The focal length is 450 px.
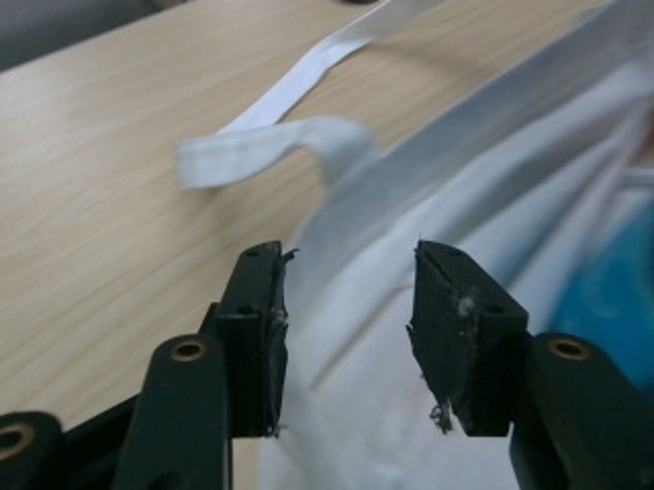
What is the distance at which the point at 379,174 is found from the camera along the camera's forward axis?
0.204m

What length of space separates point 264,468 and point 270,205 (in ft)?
0.423

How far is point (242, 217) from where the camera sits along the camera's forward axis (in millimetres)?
233

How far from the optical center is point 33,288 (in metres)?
0.205

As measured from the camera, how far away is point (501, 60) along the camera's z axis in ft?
1.045

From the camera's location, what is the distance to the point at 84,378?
18.2cm

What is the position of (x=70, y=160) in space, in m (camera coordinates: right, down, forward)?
(-0.152, -0.050, 0.257)

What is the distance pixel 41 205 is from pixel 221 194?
9.8cm

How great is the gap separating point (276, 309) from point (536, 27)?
1.185 ft

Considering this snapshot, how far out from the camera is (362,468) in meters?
0.165

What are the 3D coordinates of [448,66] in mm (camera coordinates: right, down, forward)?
(85, -126, 314)

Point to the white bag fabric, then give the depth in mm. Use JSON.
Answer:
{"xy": [372, 407], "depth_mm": 162}

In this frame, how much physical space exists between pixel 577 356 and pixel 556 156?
0.186 m

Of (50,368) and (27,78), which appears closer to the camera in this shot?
(50,368)

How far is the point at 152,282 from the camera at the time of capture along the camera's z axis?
8.25 inches

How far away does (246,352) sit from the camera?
0.074 meters

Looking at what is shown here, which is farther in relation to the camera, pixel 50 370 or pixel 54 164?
pixel 54 164

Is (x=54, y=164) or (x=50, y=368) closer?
(x=50, y=368)
